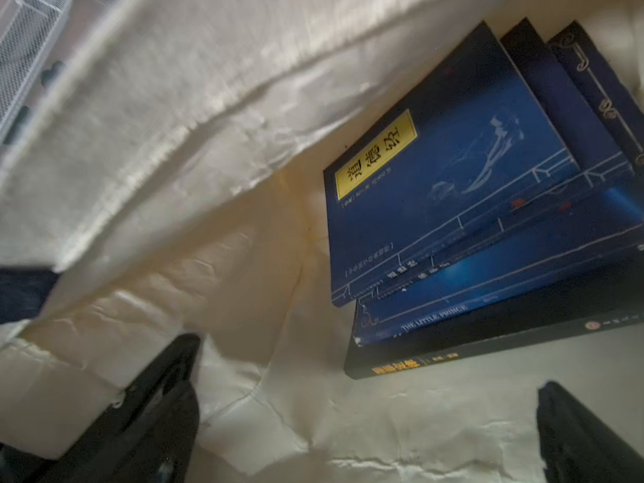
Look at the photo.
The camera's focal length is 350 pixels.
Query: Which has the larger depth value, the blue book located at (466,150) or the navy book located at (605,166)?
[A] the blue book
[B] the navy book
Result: A
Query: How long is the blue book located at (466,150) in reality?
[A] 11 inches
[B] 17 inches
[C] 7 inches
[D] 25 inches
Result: C
